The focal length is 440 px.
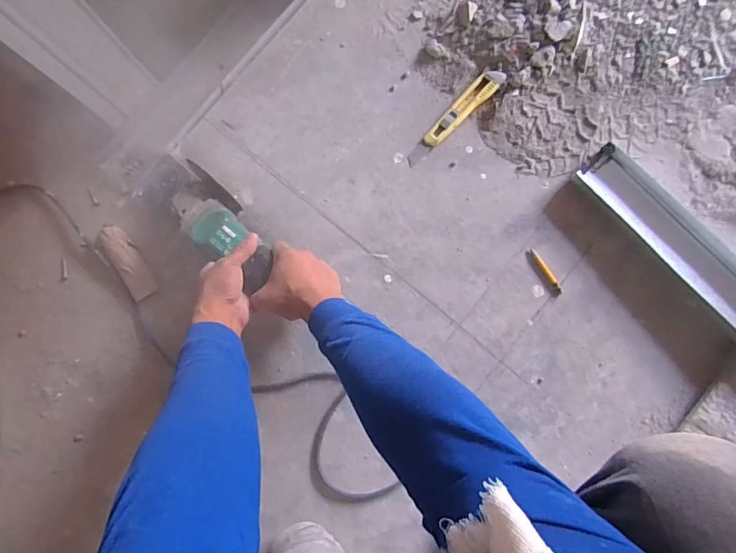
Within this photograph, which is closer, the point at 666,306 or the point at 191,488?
the point at 191,488

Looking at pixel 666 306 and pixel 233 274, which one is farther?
pixel 666 306

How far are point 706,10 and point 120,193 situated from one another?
37.66 inches

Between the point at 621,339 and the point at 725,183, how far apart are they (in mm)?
285

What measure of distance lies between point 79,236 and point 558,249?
2.389 feet

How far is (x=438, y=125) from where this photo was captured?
0.677 m

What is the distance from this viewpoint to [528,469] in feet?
0.968

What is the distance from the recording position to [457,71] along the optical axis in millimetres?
684

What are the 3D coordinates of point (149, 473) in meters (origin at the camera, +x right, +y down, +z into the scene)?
(-0.159, 0.143, 0.318)

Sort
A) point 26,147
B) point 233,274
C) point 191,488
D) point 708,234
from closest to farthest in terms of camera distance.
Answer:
point 191,488, point 233,274, point 708,234, point 26,147

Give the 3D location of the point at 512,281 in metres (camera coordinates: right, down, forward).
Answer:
(0.217, 0.008, 0.657)

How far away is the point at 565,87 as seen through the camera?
2.199 ft

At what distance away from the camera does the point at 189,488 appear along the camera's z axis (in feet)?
1.008

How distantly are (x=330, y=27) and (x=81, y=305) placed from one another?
584 millimetres

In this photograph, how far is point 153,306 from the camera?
0.660 meters

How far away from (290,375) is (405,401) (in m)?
0.326

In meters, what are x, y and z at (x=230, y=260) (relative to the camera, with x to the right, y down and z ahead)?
(-0.175, -0.020, 0.552)

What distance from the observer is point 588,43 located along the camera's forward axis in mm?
667

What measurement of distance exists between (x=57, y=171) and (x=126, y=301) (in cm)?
23.1

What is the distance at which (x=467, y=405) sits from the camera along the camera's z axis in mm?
347

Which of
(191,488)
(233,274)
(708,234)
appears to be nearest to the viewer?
(191,488)

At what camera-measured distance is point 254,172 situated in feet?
2.229
